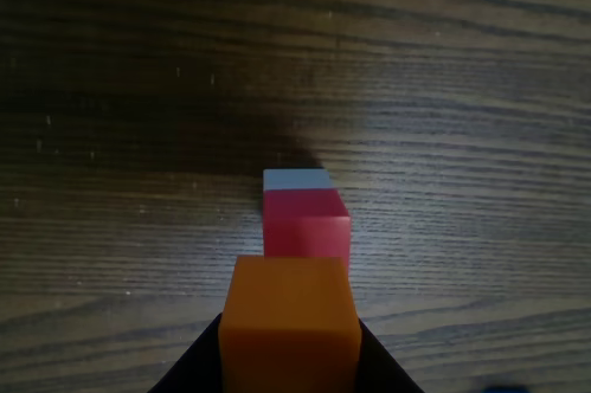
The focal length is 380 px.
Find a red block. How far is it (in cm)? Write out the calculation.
Position in the image: (309, 224)
Edge pixels: (264, 229), (349, 229)
Apparent size = 349 - 264 = 85 px
Real size: about 2.5 cm
Depth = focal length * real size / apparent size = 380 * 2.5 / 85 = 11.2 cm
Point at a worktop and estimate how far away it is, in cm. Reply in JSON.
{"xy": [505, 123], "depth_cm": 15.8}
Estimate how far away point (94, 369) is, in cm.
18.8
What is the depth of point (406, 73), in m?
0.15
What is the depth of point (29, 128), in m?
0.15
